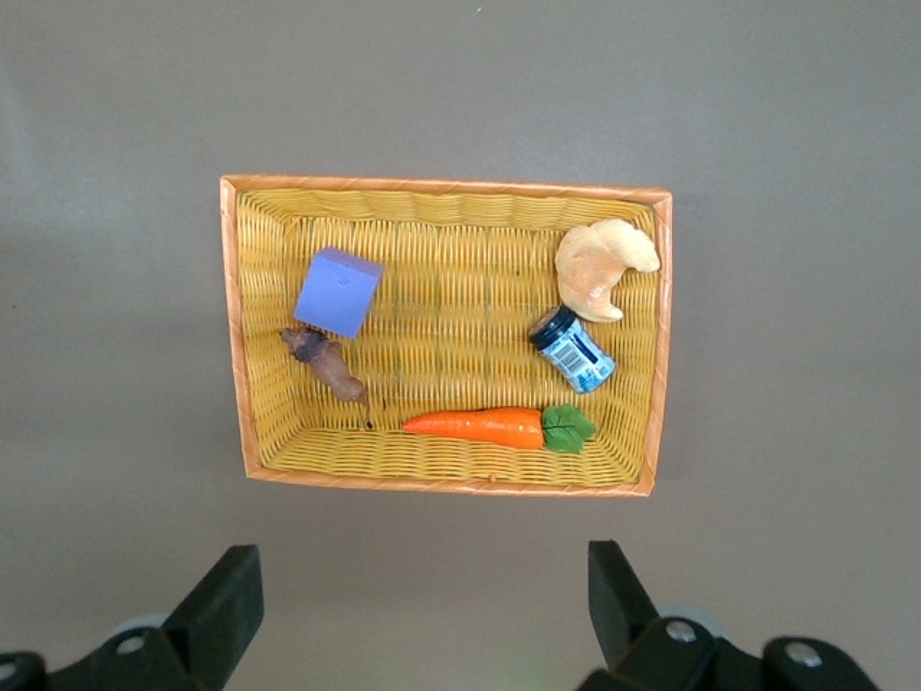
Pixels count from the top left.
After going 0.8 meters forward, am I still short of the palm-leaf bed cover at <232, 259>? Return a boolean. Palm-leaf bed cover not visible
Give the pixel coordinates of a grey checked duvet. Can't see any grey checked duvet
